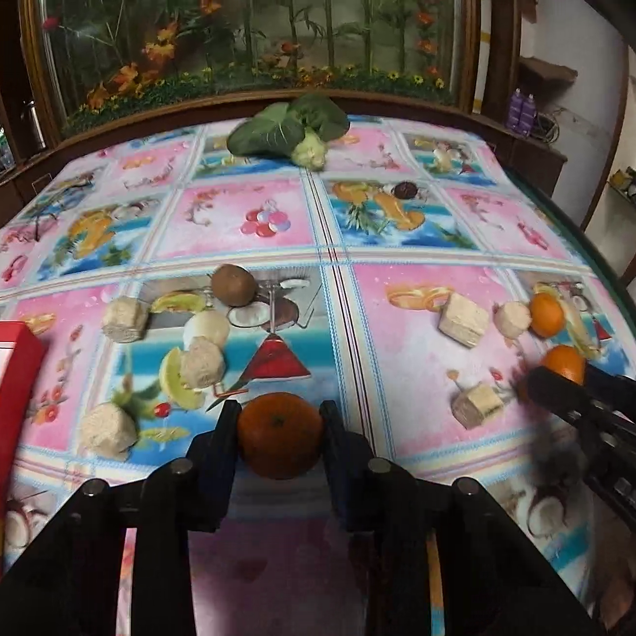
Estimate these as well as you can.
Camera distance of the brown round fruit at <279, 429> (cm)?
9.8
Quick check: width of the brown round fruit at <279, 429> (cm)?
3.0
